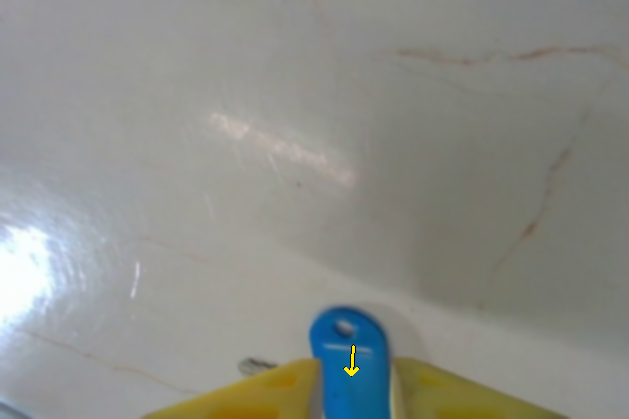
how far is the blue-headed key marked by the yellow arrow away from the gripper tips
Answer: Something like 28 mm.
